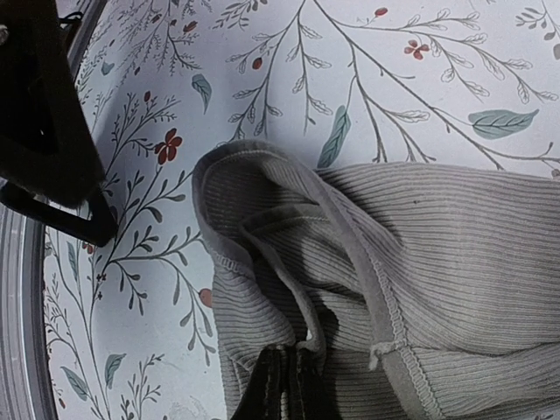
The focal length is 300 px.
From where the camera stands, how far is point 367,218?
8.9cm

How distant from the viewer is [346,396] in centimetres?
8.2

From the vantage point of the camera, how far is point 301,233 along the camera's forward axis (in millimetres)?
103

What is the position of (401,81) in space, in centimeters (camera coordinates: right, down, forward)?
(5.1, -5.4, 11.3)

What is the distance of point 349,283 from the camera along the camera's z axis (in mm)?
93

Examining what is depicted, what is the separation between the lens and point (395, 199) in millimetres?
92

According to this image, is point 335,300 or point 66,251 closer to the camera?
point 335,300

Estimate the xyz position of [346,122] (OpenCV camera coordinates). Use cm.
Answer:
(2.7, -3.5, 11.7)

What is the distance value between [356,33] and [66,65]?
127mm

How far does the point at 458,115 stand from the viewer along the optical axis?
101mm

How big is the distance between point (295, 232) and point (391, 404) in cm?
6.8

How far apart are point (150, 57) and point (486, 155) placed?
21.3cm

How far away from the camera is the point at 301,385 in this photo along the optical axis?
70 mm

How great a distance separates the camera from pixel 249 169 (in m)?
0.105

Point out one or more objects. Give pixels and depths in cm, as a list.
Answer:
- briefs [411, 263]: 8.6 cm

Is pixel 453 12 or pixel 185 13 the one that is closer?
pixel 453 12

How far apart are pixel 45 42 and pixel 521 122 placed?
174 mm

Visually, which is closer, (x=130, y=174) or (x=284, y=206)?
(x=284, y=206)
